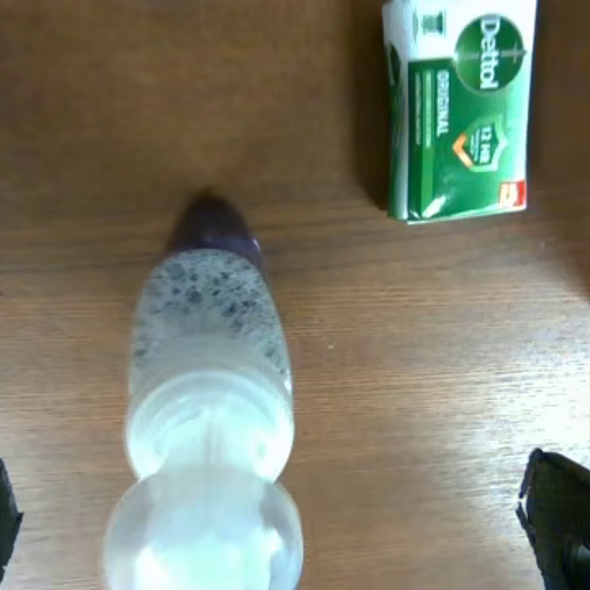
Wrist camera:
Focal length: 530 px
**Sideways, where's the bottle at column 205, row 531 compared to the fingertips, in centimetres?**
left by 1.1 cm

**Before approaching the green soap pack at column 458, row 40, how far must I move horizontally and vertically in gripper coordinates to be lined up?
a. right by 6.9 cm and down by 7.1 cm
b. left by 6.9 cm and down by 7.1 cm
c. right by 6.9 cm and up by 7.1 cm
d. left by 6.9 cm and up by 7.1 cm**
c

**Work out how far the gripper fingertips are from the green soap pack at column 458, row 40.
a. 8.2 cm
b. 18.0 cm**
b

